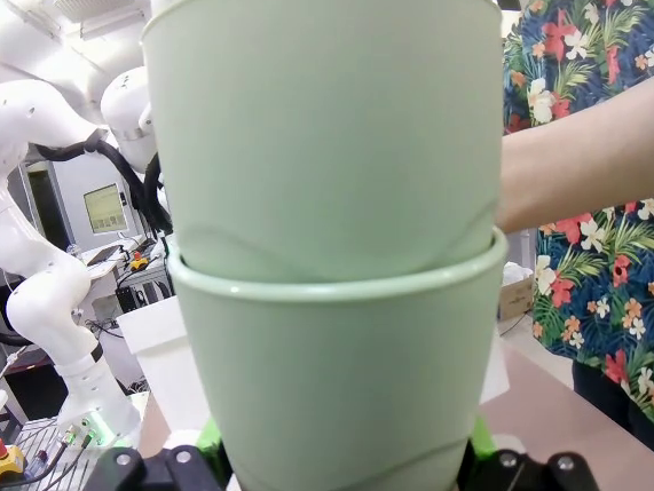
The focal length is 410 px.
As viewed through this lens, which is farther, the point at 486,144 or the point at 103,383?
the point at 103,383

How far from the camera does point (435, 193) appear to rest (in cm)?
6.4

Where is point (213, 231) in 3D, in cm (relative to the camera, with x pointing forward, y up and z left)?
(6.8, 0.2, 1.9)

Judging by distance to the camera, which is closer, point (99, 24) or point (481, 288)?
point (481, 288)

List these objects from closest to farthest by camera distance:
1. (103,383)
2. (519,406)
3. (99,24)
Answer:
(519,406) < (103,383) < (99,24)

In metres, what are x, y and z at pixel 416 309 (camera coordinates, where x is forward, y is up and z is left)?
(0.065, -0.010, -0.015)

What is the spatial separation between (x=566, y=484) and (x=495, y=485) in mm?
17

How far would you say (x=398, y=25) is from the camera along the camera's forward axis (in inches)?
2.13

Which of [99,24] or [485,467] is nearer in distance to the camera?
[485,467]

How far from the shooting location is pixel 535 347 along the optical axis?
1949 mm

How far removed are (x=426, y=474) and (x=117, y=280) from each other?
8.295 feet

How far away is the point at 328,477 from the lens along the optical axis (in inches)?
3.04

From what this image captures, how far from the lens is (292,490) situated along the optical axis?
81 mm

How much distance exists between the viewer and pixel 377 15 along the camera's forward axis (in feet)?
0.174

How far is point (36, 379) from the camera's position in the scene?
5.976 ft

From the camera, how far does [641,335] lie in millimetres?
438

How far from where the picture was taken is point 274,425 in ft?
0.245

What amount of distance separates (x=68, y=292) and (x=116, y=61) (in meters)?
4.433

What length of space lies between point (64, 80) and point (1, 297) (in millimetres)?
3022

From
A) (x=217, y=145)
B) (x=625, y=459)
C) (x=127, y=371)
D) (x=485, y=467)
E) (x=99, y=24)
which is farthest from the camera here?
(x=99, y=24)

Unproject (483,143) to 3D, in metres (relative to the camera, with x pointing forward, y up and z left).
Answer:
(0.067, 0.018, -0.027)

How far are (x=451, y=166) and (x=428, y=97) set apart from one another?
12 millimetres

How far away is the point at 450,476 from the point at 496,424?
43.7 centimetres
